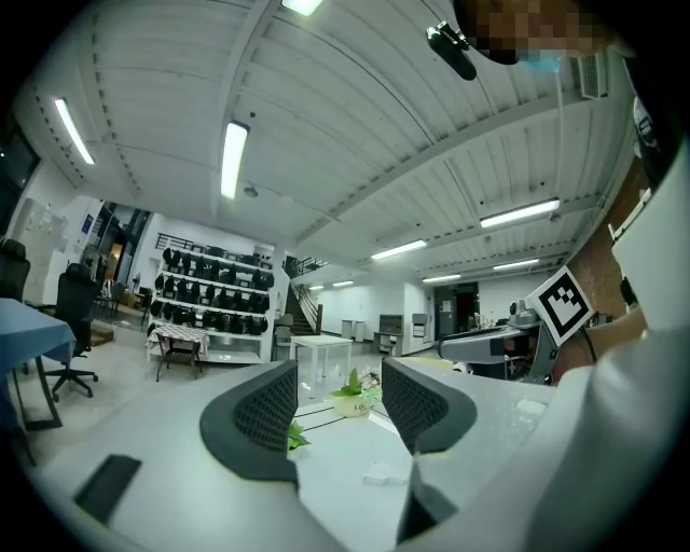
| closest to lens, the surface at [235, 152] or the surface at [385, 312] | the surface at [235, 152] |
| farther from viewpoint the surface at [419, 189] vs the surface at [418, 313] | the surface at [418, 313] |
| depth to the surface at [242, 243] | 5.86 m |
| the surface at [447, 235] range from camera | 3.02 m |
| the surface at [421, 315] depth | 4.43 m |
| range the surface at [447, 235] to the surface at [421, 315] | 2.44 m |
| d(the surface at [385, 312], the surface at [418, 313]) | 1.13 m |
